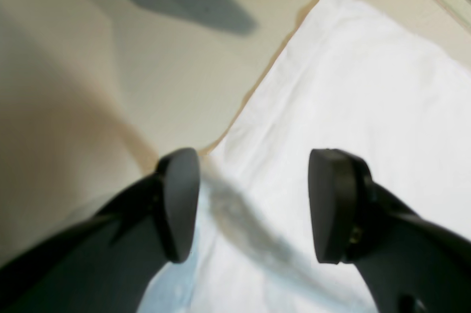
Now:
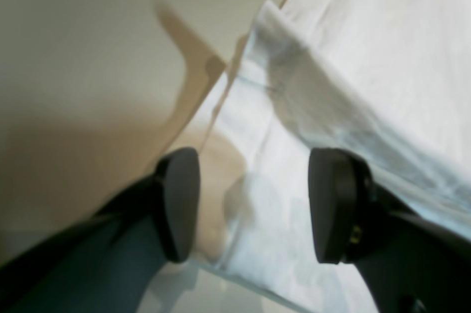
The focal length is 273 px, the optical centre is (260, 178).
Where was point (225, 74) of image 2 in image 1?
hidden
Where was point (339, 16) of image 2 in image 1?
[284, 128]
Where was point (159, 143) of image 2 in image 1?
hidden
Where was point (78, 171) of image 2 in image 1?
hidden
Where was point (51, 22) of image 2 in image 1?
[17, 140]
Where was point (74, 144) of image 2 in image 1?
hidden
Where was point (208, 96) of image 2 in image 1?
hidden
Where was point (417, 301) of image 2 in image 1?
on the gripper
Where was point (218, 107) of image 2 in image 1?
hidden
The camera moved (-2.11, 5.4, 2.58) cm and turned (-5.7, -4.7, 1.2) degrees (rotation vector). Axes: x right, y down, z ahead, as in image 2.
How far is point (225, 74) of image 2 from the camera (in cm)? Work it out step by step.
In image 1: hidden, so can't triangulate
Estimated depth ≈ 17.4 cm
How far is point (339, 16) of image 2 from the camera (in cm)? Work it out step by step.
In image 1: (284, 128)
Lens distortion: small
With the camera's turn undone = (284, 128) rotated by (5.7, 4.7, -1.2) degrees = (306, 98)
Disparity in y = 98 - 16 = 82 px
Pixels from centre = 98 - 178 = -80 px
Depth = (focal length * move down - pixels from centre * move ahead) / disparity = (273 * 5.4 - (-80) * 2.58) / 82 = (1474.2 - (-206.4)) / 82 = 1680.6 / 82 = 20.5 cm
